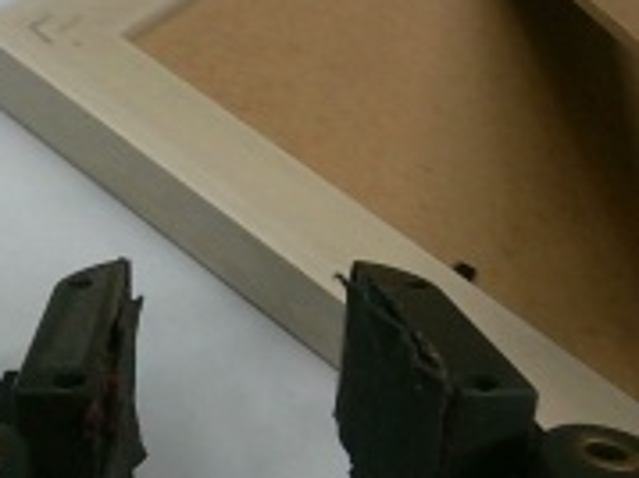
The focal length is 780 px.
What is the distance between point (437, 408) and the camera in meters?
0.08

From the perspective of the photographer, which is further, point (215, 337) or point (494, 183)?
point (494, 183)

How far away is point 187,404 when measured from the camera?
144 millimetres

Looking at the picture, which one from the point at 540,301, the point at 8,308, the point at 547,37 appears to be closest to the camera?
the point at 8,308

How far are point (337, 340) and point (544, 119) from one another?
9.8cm

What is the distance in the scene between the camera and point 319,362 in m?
0.16

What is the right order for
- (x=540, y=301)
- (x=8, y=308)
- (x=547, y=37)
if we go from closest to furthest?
1. (x=8, y=308)
2. (x=540, y=301)
3. (x=547, y=37)

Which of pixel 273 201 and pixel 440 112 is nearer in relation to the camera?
pixel 273 201

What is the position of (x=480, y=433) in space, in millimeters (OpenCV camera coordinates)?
(15, 19, 77)

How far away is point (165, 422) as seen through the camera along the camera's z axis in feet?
0.46

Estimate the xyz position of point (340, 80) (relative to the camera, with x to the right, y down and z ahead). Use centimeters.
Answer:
(0.4, -3.9, 20.0)

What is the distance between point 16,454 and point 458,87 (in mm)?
172

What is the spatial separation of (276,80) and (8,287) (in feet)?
0.27

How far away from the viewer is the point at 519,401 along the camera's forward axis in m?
0.08

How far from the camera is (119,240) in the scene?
0.530ft

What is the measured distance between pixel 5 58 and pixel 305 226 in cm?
7.5

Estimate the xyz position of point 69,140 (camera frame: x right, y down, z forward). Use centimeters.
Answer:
(-5.5, -2.2, 16.6)

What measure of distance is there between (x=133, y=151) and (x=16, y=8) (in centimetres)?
4.7

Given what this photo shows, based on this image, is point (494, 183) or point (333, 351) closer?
point (333, 351)

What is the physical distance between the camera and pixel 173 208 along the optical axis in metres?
0.16

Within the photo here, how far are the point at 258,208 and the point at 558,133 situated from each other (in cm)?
9.7

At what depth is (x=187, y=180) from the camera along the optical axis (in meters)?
0.15

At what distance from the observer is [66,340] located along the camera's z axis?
7.9 cm
